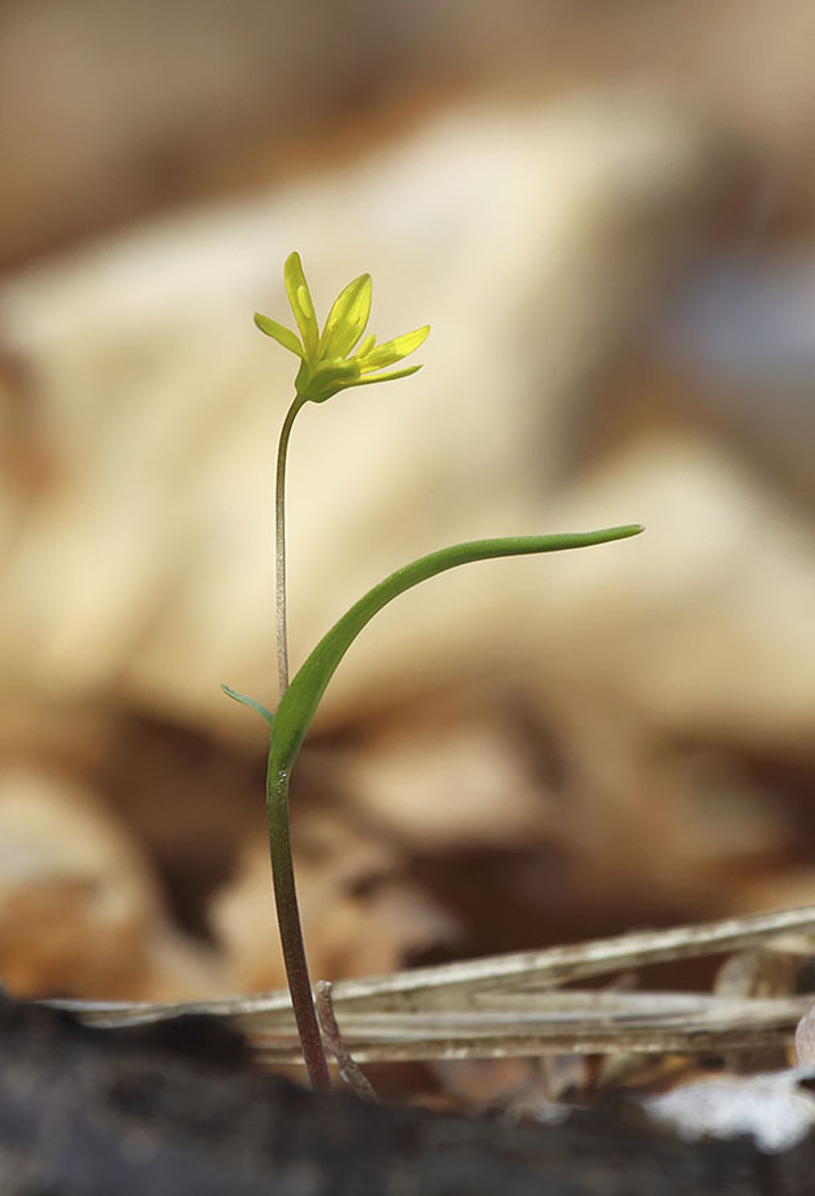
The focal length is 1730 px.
Input: Find the distance between the plant sprout located at 310,679 and the yellow flower located at 337,339. [millimetres] Roughly is fine. Answer in a sentence.
Output: Between the plant sprout located at 310,679 and the yellow flower located at 337,339, the distance is 47 mm.
Input: Estimate depth: the flower petal located at 302,303. [millimetres] Roughly is fine. Answer in a sentence.
Output: The camera is separated from the flower petal located at 302,303 by 233 mm.
Input: Tell me: the spot at 579,1026 or the yellow flower located at 337,339, which is nearer the camera? Answer in a sentence.
Output: Between the spot at 579,1026 and the yellow flower located at 337,339, the one closer to the camera is the yellow flower located at 337,339.
Input: farther from camera: the plant sprout located at 310,679 than the spot at 567,1023? Answer yes or no.
Output: No.
